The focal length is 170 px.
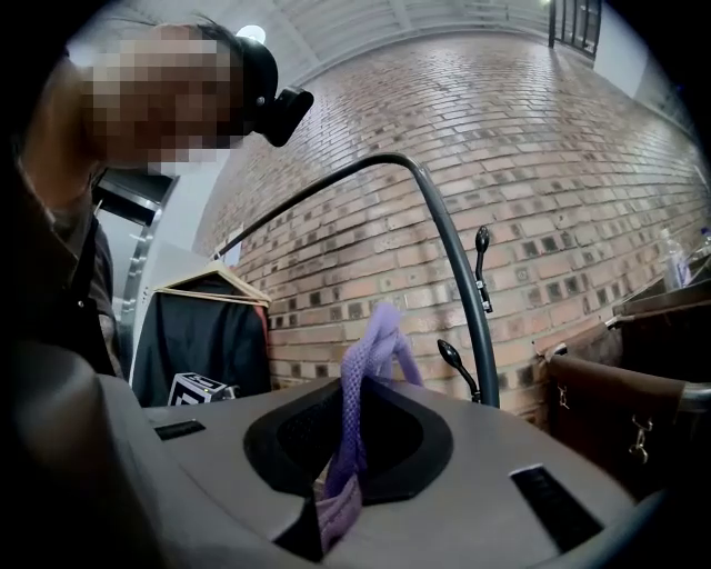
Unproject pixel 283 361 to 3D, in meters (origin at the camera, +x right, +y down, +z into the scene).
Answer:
(-0.273, 0.294, 0.580)

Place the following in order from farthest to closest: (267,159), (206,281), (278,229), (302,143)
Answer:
(267,159), (302,143), (278,229), (206,281)

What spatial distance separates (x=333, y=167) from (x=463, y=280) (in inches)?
31.22

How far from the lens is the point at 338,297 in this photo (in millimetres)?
537

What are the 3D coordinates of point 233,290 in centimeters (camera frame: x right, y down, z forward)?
(-49.7, 2.4, 59.9)

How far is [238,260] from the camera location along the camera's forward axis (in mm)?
894

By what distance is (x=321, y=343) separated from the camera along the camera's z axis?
52.7cm

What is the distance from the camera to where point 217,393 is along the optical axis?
176mm

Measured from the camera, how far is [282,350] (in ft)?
1.95

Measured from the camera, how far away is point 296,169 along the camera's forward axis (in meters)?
0.85

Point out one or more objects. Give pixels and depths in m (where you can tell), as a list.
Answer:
- brown case [606, 412]
- rack hook [456, 359]: 0.181 m
- dark garment [201, 335]: 0.450 m

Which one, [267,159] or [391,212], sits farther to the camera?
[267,159]

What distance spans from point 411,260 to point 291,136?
4.872 feet

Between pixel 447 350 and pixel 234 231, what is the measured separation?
136.2cm

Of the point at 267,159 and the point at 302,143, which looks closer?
the point at 302,143

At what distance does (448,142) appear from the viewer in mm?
482

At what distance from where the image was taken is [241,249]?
2.979 feet

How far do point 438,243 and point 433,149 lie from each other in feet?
1.34
